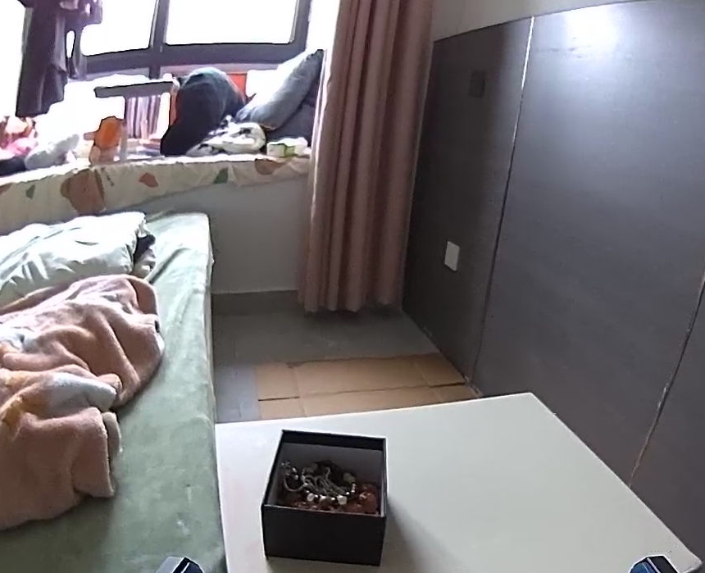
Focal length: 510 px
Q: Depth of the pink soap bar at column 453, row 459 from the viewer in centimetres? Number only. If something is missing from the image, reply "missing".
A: missing
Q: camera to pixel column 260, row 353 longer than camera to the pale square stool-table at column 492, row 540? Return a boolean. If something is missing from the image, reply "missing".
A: True
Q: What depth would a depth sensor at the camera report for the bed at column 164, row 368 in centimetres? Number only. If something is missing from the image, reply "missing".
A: 68.6
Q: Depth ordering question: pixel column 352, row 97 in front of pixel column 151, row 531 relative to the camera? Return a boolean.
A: False
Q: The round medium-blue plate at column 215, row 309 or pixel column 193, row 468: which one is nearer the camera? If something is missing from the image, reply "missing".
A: missing
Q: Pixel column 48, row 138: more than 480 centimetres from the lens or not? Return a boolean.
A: False
